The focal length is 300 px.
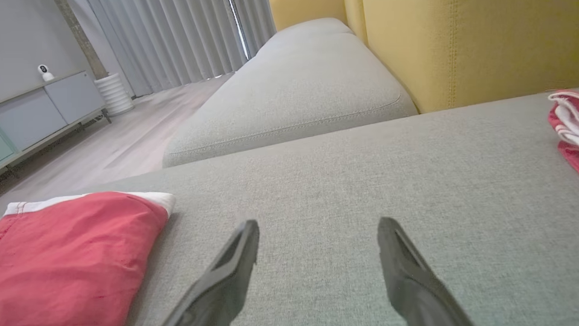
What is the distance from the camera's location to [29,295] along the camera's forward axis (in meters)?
0.17

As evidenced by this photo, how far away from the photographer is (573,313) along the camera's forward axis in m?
0.12

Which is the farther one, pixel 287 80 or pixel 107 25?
pixel 107 25

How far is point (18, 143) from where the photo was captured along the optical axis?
7.075 ft

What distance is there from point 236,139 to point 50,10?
11.449ft

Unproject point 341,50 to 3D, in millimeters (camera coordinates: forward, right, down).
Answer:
(988, 167, -354)

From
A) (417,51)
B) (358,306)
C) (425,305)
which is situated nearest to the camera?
(425,305)

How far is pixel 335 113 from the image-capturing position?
23.01 inches

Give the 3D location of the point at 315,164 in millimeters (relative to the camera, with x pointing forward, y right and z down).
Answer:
(313, 27, 2)

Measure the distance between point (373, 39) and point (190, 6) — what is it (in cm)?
300.8

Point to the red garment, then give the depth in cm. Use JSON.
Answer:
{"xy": [48, 276], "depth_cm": 19.1}

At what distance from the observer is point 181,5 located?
140.43 inches

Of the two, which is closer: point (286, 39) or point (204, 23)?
point (286, 39)

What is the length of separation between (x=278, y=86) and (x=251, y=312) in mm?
625

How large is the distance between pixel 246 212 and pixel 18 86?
319.8cm

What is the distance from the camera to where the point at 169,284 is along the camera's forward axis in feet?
0.70

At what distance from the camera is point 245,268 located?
87 millimetres

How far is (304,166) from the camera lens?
317 millimetres
